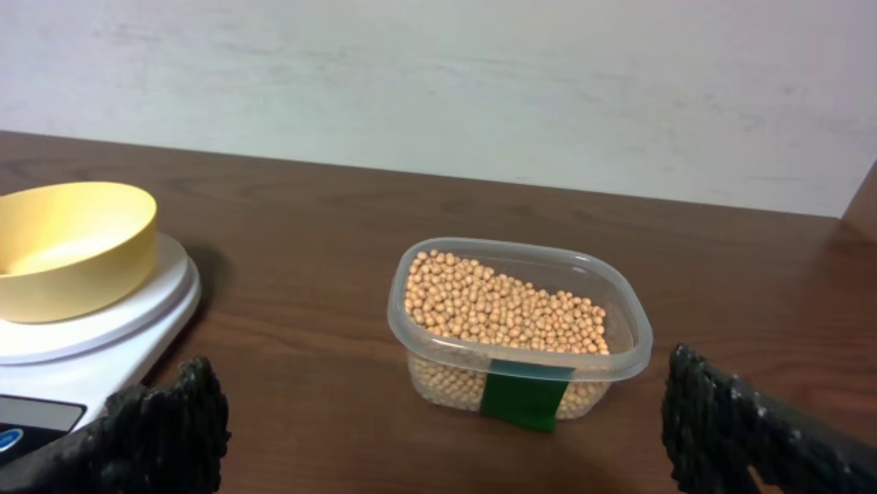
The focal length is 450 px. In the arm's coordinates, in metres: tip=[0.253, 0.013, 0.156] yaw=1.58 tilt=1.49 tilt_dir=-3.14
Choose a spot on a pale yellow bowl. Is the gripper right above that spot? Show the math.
Pale yellow bowl: pixel (77, 227)
Going straight down, the gripper lands: below the picture
Offset right in the picture ≈ -0.261 m
Offset up in the picture ≈ 0.226 m
Picture right, in the arm's axes = (cos(yaw), sin(yaw)) = (cos(1.58), sin(1.58)) = (-0.009, 1.000)
Picture up, in the arm's axes = (-sin(yaw), cos(yaw)) = (-1.000, -0.009)
Move = offset right × picture right + offset up × picture up = -0.261 × (-0.009, 1.000) + 0.226 × (-1.000, -0.009) = (-0.224, -0.263) m
Target = tip + move = (0.253, 0.013) + (-0.224, -0.263) = (0.029, -0.250) m
Length of the move = √((-0.224)² + (-0.263)²) = 0.345 m
Lined up (within 0.02 m)? 0.345 ≥ 0.02, so no
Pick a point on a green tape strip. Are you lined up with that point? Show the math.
Green tape strip: pixel (522, 398)
Going straight down, the gripper lands: below the picture
Offset right in the picture ≈ 0.063 m
Offset up in the picture ≈ 0.123 m
Picture right, in the arm's axes = (cos(yaw), sin(yaw)) = (cos(1.58), sin(1.58)) = (-0.009, 1.000)
Picture up, in the arm's axes = (-sin(yaw), cos(yaw)) = (-1.000, -0.009)
Move = offset right × picture right + offset up × picture up = 0.063 × (-0.009, 1.000) + 0.123 × (-1.000, -0.009) = (-0.124, 0.062) m
Target = tip + move = (0.253, 0.013) + (-0.124, 0.062) = (0.129, 0.075) m
Length of the move = √((-0.124)² + 0.062²) = 0.139 m
Lined up (within 0.02 m)? 0.139 ≥ 0.02, so no
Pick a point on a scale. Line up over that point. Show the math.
Scale: pixel (80, 357)
Going straight down, the gripper lands: below the picture
Offset right in the picture ≈ -0.209 m
Offset up in the picture ≈ 0.136 m
Picture right, in the arm's axes = (cos(yaw), sin(yaw)) = (cos(1.58), sin(1.58)) = (-0.009, 1.000)
Picture up, in the arm's axes = (-sin(yaw), cos(yaw)) = (-1.000, -0.009)
Move = offset right × picture right + offset up × picture up = -0.209 × (-0.009, 1.000) + 0.136 × (-1.000, -0.009) = (-0.134, -0.210) m
Target = tip + move = (0.253, 0.013) + (-0.134, -0.210) = (0.119, -0.197) m
Length of the move = √((-0.134)² + (-0.210)²) = 0.249 m
Lined up already (within 0.02 m)? 0.249 ≥ 0.02, so no
